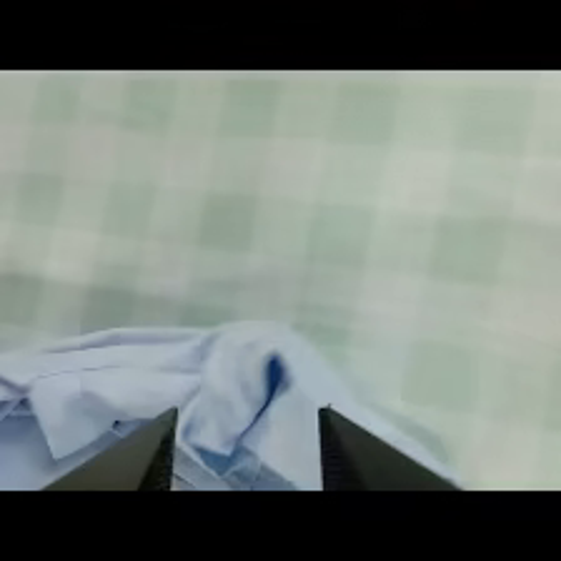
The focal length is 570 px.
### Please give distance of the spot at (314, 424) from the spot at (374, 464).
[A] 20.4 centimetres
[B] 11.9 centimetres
A

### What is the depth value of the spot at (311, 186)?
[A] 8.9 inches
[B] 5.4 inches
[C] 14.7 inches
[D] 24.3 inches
C

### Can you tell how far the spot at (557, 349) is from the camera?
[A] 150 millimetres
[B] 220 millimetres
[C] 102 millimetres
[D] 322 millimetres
D

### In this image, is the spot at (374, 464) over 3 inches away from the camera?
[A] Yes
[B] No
A

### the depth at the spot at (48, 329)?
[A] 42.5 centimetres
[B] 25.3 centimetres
A

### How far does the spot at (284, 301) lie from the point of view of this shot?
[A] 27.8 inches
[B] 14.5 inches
B

